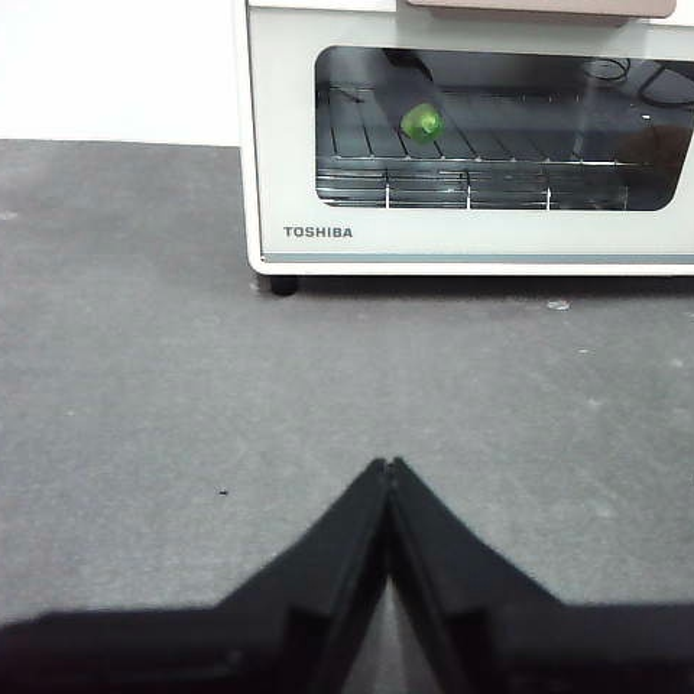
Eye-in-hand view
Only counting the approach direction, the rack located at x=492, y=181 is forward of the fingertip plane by 29.2 cm.
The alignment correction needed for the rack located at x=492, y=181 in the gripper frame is 6.3 cm right and 2.7 cm up.
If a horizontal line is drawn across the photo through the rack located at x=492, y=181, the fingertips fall below it.
